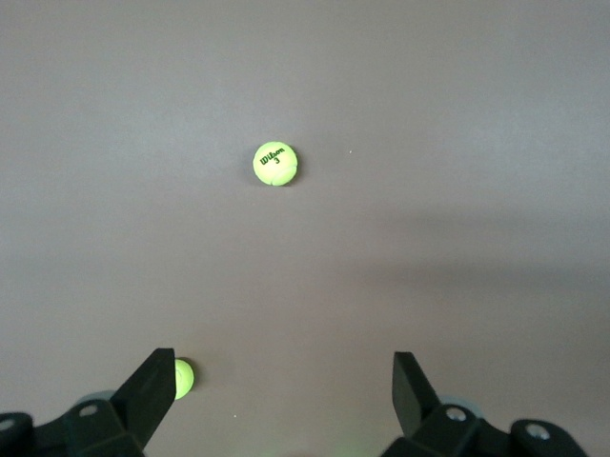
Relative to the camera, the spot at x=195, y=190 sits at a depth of sixty-two centimetres.
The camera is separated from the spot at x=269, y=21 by fifty-eight centimetres.
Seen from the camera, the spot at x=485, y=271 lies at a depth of sixty-three centimetres.
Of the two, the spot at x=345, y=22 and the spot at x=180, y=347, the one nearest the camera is the spot at x=345, y=22.
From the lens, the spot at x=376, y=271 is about sixty-three centimetres away.
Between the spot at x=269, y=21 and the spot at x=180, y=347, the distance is fifty-seven centimetres.
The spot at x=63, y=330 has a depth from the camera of sixty-seven centimetres.
